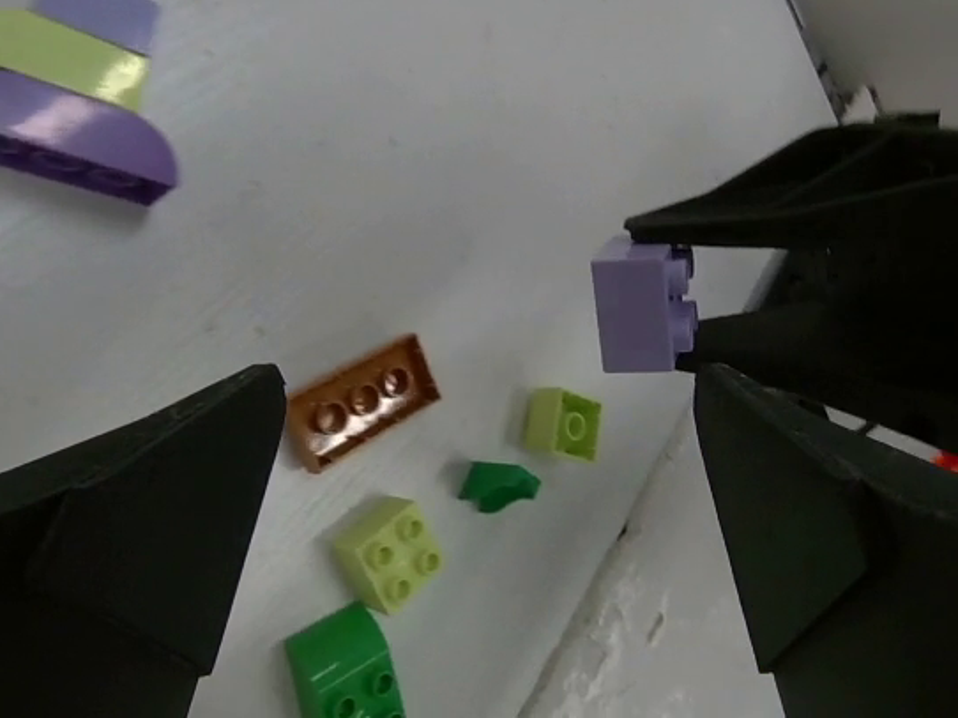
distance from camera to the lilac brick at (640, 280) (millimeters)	177
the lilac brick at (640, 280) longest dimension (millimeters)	33
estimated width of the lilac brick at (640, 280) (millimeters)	23
